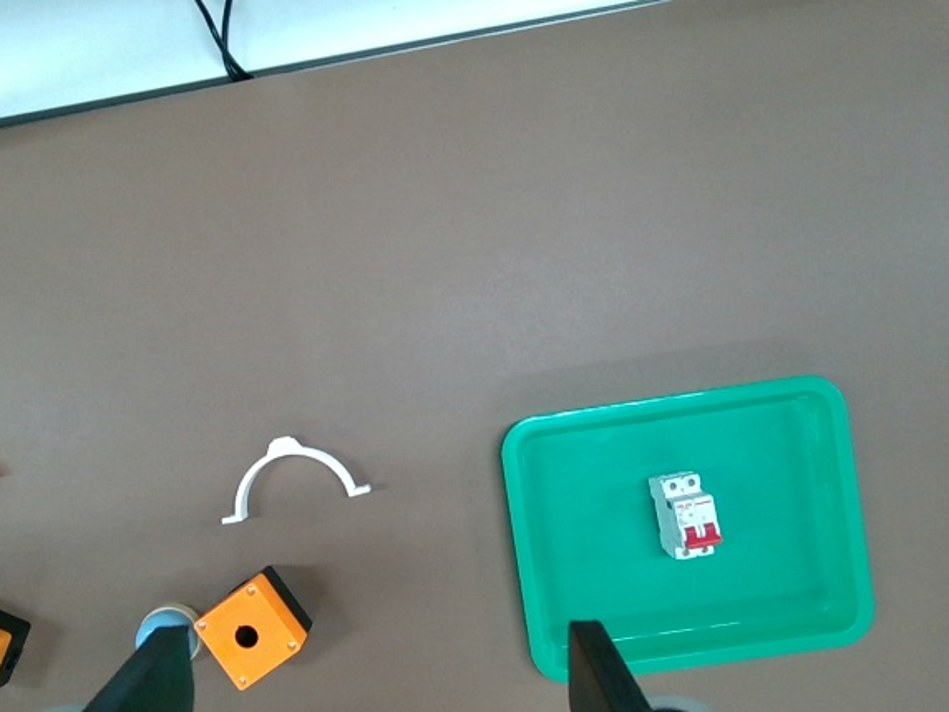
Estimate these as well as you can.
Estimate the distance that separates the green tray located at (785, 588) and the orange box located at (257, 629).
They're about 0.520 m apart.
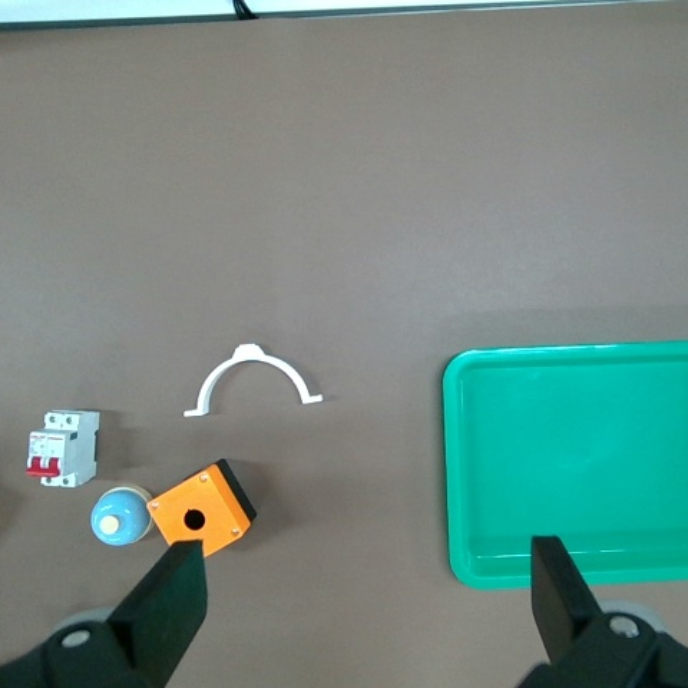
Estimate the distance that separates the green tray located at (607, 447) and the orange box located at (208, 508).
They're about 0.438 m apart.
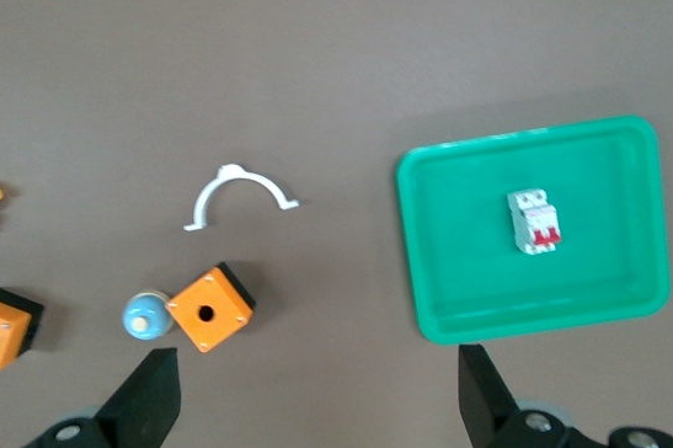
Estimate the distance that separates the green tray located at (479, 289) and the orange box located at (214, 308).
They're about 0.349 m apart.
